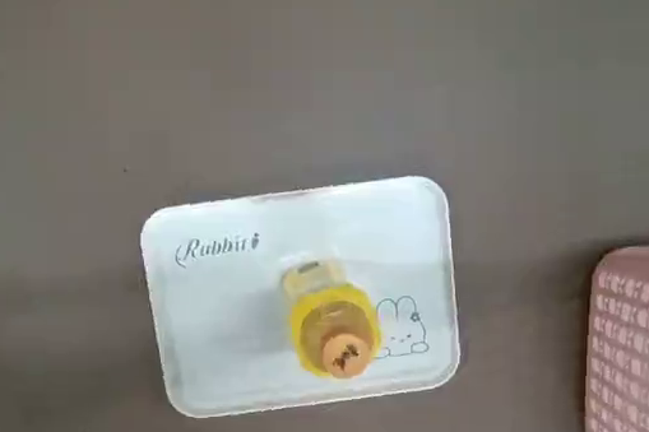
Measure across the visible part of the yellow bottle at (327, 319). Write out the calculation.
Physical size ≈ 5.9 cm
Opposite edges: (290, 326), (375, 312)
Size in the image = √((375 - 290)² + (326 - 312)²) = 86 px
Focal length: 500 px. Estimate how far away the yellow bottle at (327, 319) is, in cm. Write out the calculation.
Depth = focal length × physical size / size in the image = 500 × 5.9 / 86 = 34.3 cm
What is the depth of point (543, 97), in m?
0.48
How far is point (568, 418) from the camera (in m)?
0.53
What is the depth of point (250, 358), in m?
0.51
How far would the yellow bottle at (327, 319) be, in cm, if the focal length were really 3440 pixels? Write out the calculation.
Depth = focal length × physical size / size in the image = 3440 × 5.9 / 86 = 236.0 cm
